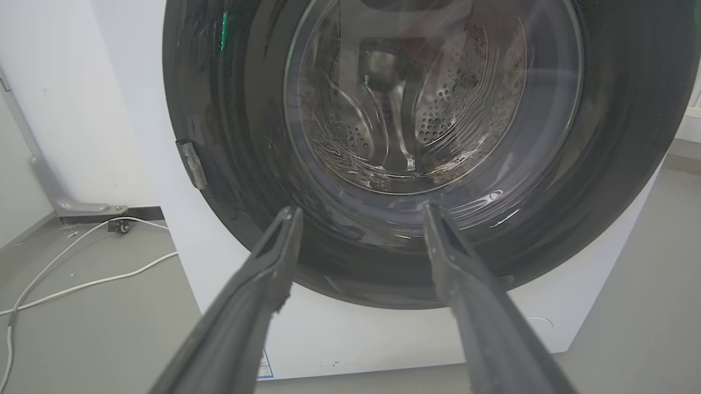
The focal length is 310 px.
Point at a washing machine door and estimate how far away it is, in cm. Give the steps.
Location: (611, 135)
Opposite edges: (176, 143), (670, 143)
Span in pixels = 670 - 176 = 494 px
True span ≈ 49.2 cm
Depth = focal length × true span / span in pixels = 310 × 49.2 / 494 = 30.9 cm
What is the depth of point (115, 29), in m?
0.263
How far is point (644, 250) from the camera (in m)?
0.849
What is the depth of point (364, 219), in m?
0.389
